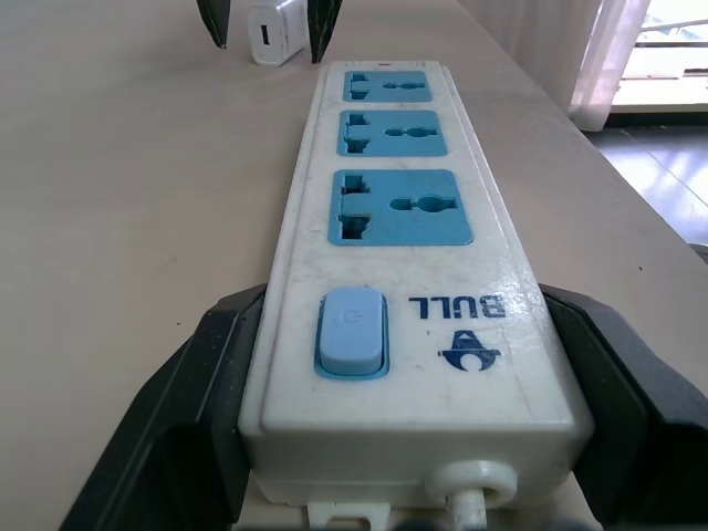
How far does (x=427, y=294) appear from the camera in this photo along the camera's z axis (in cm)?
8.5

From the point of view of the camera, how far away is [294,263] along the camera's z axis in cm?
9.3

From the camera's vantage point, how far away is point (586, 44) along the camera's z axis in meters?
1.05

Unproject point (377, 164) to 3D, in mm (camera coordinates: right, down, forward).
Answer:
(7, -30, 128)

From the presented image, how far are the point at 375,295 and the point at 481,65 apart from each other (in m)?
0.25

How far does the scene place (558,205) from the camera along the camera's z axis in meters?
0.17

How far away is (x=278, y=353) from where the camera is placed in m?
0.07

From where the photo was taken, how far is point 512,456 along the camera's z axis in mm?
68

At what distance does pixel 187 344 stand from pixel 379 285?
0.122 feet

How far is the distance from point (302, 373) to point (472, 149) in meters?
0.10

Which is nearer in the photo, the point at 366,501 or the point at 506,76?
the point at 366,501

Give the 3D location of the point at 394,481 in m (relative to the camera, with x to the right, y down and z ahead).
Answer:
(0.007, 0.037, 0.075)

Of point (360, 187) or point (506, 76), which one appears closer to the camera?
point (360, 187)

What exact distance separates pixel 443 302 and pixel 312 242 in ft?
0.11

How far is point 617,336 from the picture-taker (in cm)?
6.8

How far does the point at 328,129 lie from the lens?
0.15 meters

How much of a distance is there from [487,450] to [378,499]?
0.081 feet

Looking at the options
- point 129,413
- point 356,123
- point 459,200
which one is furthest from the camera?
point 356,123

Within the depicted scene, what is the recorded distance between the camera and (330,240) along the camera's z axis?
99 mm

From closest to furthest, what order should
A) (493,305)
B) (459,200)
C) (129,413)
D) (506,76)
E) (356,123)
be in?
(129,413), (493,305), (459,200), (356,123), (506,76)

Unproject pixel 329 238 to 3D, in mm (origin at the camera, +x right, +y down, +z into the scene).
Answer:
(-6, -7, 100)
